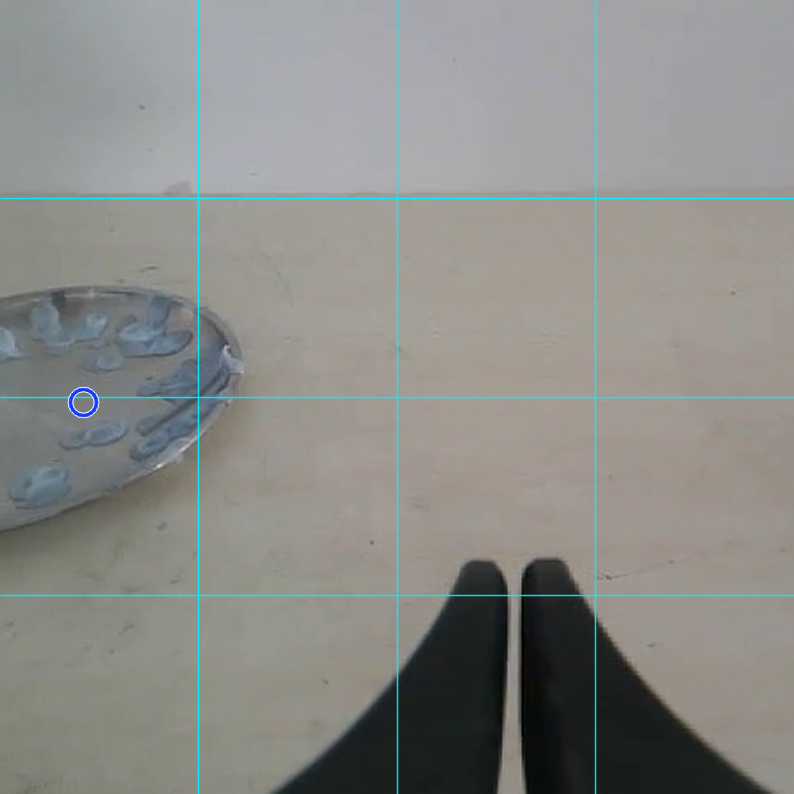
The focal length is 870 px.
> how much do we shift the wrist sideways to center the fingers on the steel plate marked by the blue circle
21.7 centimetres left
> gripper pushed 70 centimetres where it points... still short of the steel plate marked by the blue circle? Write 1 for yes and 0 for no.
0
